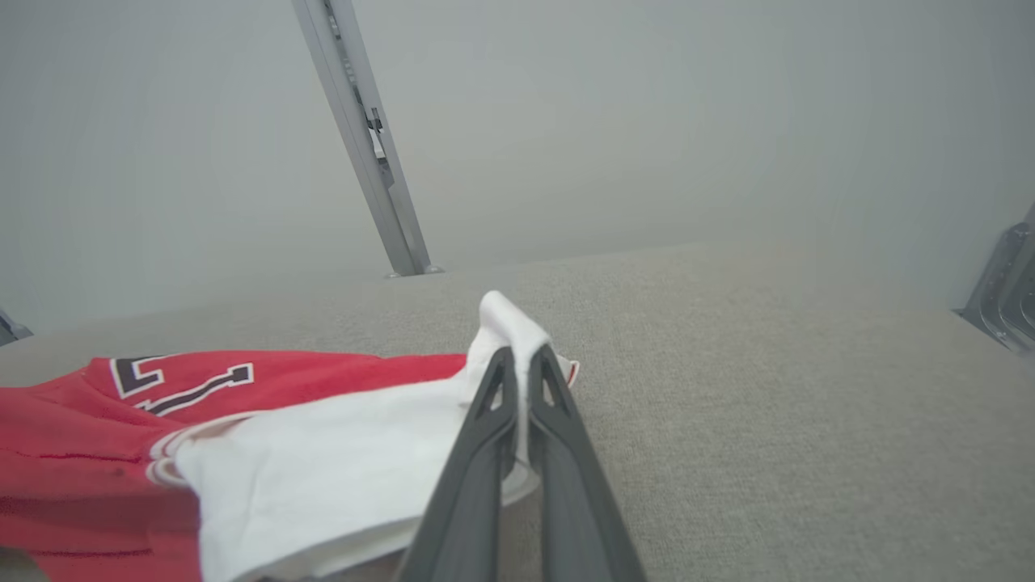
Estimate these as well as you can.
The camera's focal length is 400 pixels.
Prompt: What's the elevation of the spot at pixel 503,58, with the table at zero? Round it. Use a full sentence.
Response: Relative to the table, the height of the spot at pixel 503,58 is 0.18 m.

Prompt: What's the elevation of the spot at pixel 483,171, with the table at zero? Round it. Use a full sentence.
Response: Relative to the table, the height of the spot at pixel 483,171 is 0.03 m.

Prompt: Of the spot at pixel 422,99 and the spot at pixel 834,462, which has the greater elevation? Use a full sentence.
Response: Of the spot at pixel 422,99 and the spot at pixel 834,462, the spot at pixel 422,99 is higher.

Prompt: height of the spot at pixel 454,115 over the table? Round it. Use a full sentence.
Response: Measured up from the table, the spot at pixel 454,115 is at 0.11 m.

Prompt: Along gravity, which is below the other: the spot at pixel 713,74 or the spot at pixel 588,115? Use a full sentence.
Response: Of the spot at pixel 713,74 and the spot at pixel 588,115, the spot at pixel 588,115 is lower.

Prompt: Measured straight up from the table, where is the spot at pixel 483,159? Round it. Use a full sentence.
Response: Relative to the table, the height of the spot at pixel 483,159 is 0.05 m.

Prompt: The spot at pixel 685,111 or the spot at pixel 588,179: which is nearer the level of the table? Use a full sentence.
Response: The one that's lower is the spot at pixel 588,179.

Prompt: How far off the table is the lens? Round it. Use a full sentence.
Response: The camera is 0.17 m above the table.

